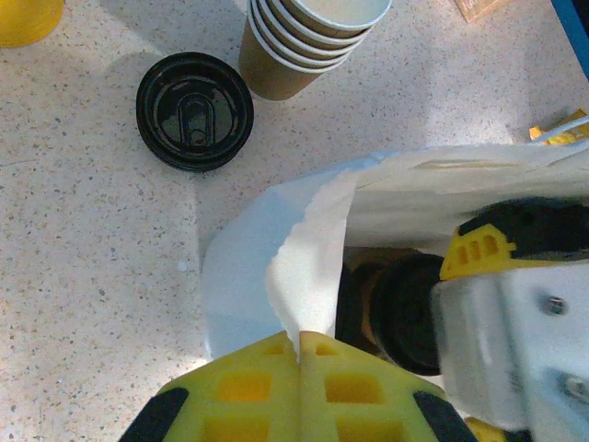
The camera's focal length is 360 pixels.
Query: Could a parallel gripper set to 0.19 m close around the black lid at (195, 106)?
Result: yes
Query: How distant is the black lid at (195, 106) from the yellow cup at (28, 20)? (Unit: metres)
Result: 0.132 m
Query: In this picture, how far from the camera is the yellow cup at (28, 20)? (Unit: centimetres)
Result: 26.4 cm
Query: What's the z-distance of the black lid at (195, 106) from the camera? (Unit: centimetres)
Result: 29.6 cm
